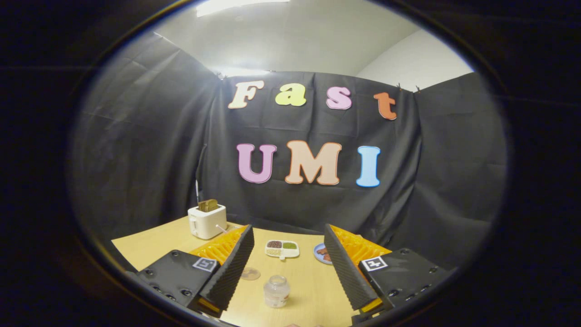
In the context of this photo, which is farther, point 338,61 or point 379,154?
point 338,61

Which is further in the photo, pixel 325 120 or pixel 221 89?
pixel 221 89

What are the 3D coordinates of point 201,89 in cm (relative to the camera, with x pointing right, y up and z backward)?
(-84.6, 83.2, -97.3)

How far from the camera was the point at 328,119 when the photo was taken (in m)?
0.97

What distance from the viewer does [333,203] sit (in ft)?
2.98

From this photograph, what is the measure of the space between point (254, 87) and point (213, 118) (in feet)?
1.63

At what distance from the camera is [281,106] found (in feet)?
3.44

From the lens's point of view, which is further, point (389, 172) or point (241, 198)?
point (241, 198)

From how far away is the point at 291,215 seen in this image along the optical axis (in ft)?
3.15

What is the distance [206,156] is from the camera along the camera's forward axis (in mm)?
1121

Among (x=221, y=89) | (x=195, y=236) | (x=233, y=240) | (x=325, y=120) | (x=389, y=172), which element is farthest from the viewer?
(x=221, y=89)

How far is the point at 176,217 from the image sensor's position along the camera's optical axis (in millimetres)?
838

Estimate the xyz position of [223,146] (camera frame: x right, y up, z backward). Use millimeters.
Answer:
(-571, 209, -1097)

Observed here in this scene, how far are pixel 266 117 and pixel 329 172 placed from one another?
663 mm

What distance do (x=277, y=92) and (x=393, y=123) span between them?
95.7cm

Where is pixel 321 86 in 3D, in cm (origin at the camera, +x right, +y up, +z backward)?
(22.2, 76.5, -102.5)

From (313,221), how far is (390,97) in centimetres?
128.1

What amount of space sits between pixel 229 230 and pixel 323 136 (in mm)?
895

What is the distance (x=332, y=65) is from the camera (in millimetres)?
1040

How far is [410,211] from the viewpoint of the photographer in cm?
71.3

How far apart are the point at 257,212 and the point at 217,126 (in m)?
0.89

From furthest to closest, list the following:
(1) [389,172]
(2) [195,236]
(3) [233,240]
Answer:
1. (1) [389,172]
2. (2) [195,236]
3. (3) [233,240]

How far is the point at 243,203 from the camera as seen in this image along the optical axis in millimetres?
1038
